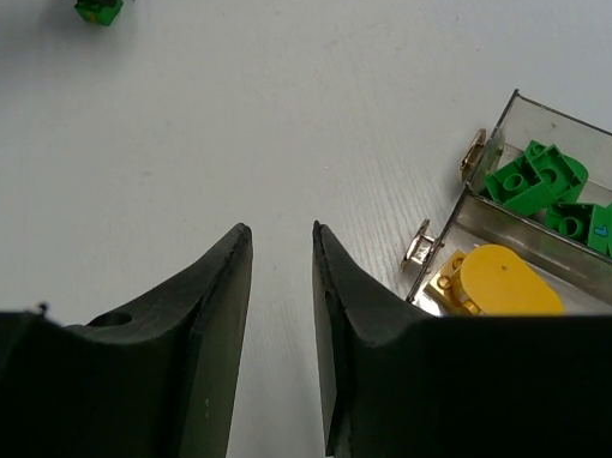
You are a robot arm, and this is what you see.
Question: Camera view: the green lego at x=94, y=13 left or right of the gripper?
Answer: I'm going with left.

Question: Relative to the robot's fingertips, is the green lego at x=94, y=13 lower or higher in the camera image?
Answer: The green lego at x=94, y=13 is higher in the camera image.

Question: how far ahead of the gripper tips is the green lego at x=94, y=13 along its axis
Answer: 0.332 m from the fingertips.

